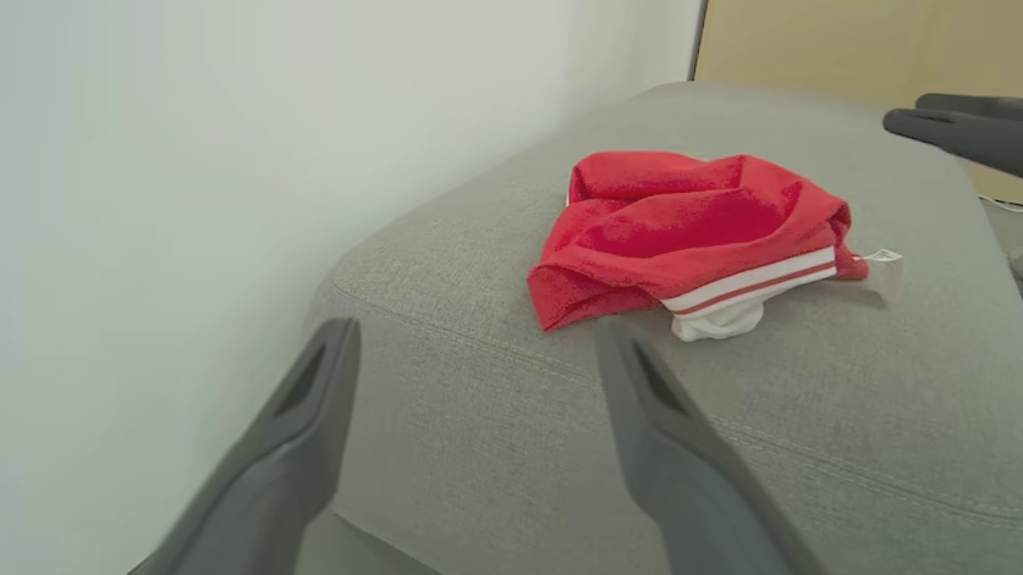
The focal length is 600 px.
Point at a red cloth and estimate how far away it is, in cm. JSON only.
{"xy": [677, 221], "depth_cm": 37.1}
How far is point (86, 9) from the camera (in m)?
0.367
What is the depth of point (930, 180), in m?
0.657
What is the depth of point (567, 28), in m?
0.958
